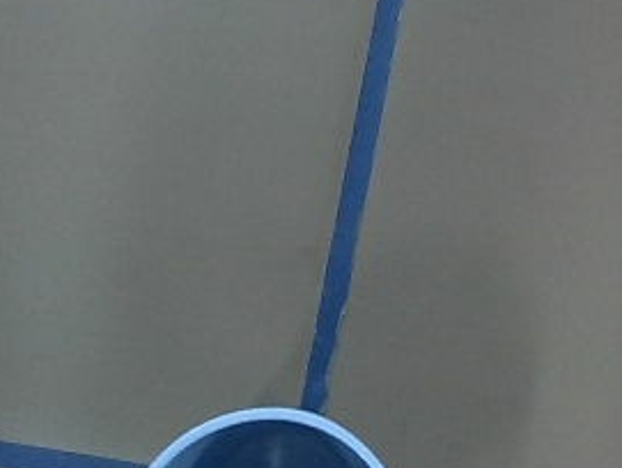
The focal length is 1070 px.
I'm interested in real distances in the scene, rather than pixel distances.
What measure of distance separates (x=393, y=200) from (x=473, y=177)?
32 mm

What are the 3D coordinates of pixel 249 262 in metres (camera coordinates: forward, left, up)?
(0.402, 0.023, -0.011)

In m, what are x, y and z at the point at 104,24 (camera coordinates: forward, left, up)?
(0.411, 0.078, 0.080)

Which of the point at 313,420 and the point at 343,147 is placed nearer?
the point at 313,420

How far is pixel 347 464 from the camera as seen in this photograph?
15.31 inches

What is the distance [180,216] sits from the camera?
15.91 inches

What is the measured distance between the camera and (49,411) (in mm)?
401

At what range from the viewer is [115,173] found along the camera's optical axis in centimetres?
40.6

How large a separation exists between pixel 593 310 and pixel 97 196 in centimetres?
19.1

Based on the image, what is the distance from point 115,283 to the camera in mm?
403

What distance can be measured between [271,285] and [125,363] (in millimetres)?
61

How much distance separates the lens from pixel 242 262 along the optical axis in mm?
402

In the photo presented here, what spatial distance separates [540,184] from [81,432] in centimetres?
19.4

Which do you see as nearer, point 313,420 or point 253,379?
point 313,420

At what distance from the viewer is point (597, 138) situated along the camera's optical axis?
40.0 centimetres

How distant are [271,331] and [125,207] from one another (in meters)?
0.072

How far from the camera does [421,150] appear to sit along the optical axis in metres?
0.402

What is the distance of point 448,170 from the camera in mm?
401

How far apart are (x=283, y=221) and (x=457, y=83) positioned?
0.277 feet

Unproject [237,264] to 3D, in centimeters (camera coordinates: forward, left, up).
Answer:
(40.2, 2.7, -1.2)
